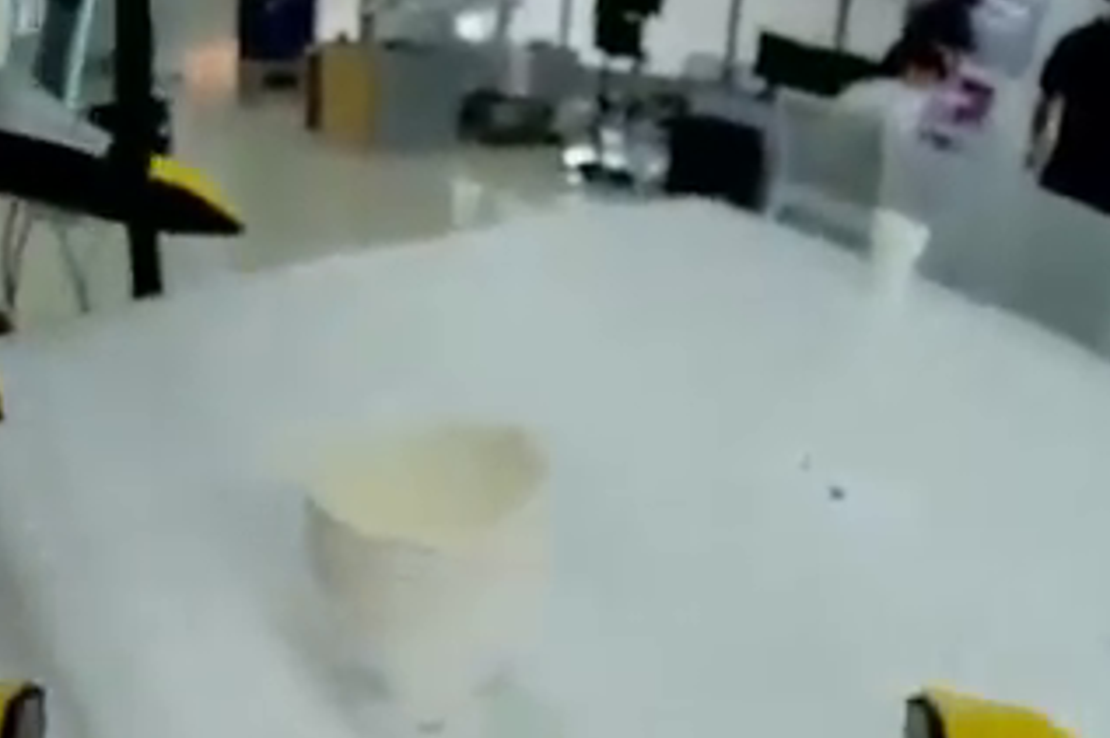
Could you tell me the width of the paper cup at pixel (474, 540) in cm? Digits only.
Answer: 7.2
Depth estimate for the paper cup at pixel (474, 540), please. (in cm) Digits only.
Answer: 20.7
